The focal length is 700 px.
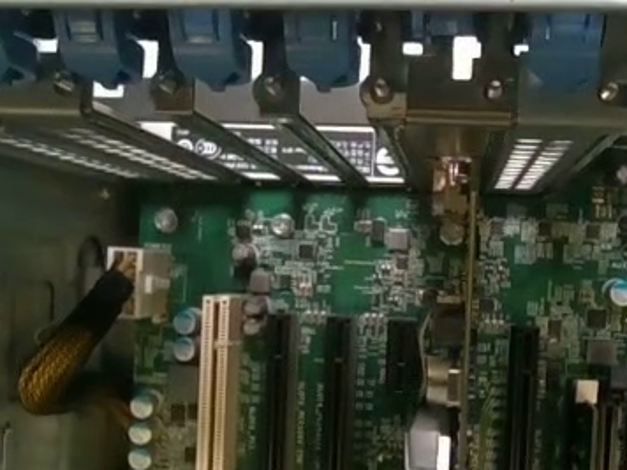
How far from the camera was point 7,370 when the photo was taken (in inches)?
7.83

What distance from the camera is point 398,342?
0.746 feet

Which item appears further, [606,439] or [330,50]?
[606,439]

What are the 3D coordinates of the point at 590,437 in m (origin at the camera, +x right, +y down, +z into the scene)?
(0.081, 0.059, 0.192)

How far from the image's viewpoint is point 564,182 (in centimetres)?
20.4

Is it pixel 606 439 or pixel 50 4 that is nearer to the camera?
pixel 50 4

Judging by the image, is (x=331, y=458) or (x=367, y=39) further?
(x=331, y=458)

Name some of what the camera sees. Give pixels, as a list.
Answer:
- gpu (460, 381)

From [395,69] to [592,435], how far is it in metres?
0.128

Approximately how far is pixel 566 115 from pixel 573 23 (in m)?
0.019

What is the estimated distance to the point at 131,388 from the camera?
254mm

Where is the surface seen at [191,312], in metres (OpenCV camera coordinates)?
(-0.041, 0.027, 0.243)

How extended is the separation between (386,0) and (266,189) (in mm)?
161

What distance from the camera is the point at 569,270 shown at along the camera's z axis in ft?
0.733

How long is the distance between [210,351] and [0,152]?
0.290 feet

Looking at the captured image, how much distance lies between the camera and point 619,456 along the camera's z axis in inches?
8.36

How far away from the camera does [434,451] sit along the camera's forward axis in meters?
0.162

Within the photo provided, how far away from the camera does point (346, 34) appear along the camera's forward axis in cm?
11.8
